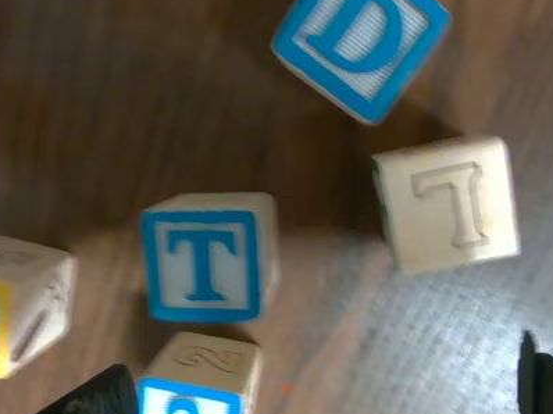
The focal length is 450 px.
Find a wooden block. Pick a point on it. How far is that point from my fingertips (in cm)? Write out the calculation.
Where the fingertips would meet: at (321, 404), depth ≈ 9.5 cm
Wooden block: at (445, 179), depth ≈ 10.8 cm
Ahead = object depth - fingertip depth = 10.8 - 9.5 = 1.3 cm
Right of the fingertips ≈ 3.0 cm
Down from the fingertips ≈ -4.9 cm
Distance = √(ahead² + right² + down²) = √(1.3² + 3.0² + (-4.9)²) = 5.9 cm
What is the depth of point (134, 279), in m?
0.15
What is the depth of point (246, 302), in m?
0.12
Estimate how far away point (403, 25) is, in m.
0.10
